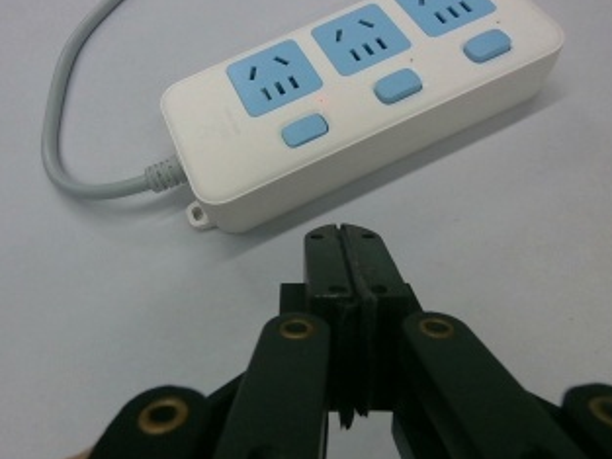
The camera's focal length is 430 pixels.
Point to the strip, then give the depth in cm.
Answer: [360, 104], 17.3 centimeters
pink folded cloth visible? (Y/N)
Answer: N
